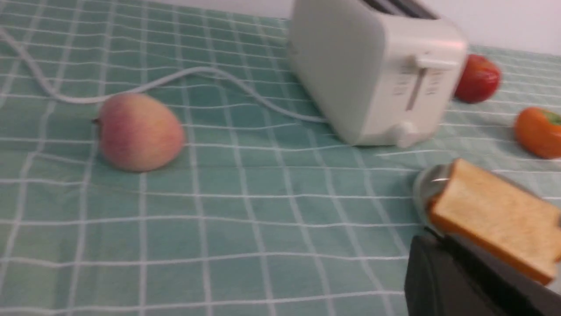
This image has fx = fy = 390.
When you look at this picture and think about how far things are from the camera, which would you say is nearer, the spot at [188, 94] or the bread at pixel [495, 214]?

The bread at pixel [495, 214], I think.

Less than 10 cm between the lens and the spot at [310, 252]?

no

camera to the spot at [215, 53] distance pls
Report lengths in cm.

Its depth is about 56.9 cm.

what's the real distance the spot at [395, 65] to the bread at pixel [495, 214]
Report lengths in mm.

I'd say 180 mm.

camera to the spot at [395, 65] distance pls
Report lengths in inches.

It's 16.1 in away.

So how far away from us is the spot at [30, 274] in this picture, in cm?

Depth: 27.6 cm.

